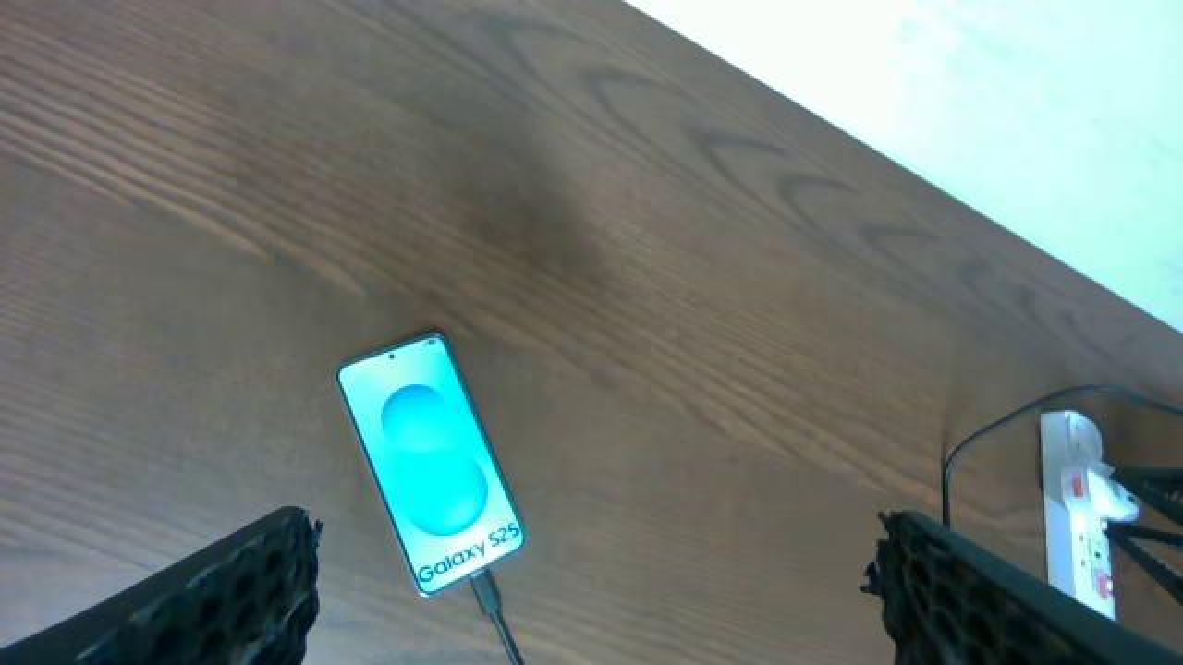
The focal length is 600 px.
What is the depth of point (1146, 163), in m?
0.567
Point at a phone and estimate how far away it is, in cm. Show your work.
Pixel: (420, 433)
Endpoints: (388, 349), (475, 571)
Span in pixels = √((475 − 388)² + (571 − 349)²) = 238 px
True span ≈ 14.4 cm
Distance = focal length × true span / span in pixels = 600 × 14.4 / 238 = 36.3 cm
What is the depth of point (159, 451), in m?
0.318
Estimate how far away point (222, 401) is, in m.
0.336
